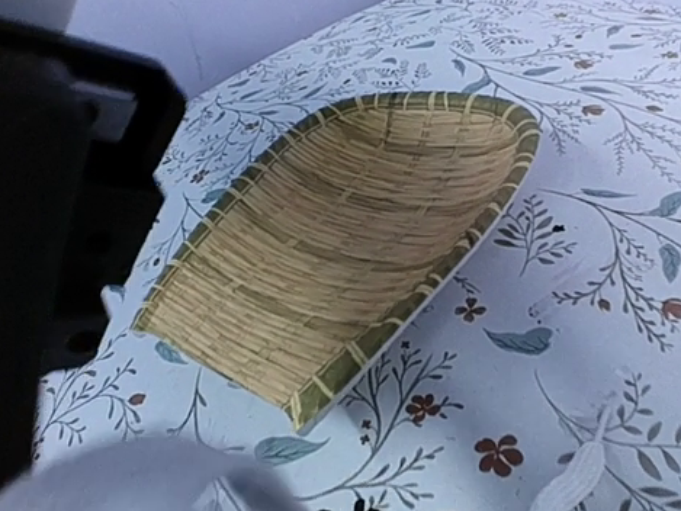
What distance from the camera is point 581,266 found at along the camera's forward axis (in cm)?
20.0

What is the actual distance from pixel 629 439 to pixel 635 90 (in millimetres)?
248

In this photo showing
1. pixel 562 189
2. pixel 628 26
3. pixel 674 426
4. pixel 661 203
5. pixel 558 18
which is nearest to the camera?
pixel 674 426

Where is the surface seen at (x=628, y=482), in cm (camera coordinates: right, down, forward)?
(9.3, 7.3, 13.0)

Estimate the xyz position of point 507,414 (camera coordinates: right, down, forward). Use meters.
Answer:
(0.060, 0.057, 0.165)

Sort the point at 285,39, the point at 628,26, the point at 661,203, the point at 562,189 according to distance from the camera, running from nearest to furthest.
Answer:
the point at 661,203
the point at 562,189
the point at 628,26
the point at 285,39

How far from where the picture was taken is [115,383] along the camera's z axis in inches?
9.82

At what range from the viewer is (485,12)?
476 millimetres

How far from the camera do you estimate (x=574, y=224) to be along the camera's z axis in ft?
0.721

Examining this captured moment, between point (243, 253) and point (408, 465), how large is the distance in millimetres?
143

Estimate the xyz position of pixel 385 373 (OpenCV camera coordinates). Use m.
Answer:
(0.018, 0.048, 0.197)

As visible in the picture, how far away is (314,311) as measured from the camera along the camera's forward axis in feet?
0.691

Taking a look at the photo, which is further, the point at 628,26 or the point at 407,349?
the point at 628,26

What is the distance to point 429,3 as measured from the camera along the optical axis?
56.4 cm

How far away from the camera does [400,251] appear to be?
0.758 ft

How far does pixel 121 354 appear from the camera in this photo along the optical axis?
0.266 metres

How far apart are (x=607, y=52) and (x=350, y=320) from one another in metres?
0.313

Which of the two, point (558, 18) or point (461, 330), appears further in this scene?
point (558, 18)

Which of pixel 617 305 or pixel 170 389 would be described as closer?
pixel 617 305

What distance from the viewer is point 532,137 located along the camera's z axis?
22.0 cm

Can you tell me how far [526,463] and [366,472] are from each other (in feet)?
0.188

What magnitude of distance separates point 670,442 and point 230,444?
171 mm

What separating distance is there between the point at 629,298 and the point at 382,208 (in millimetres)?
138
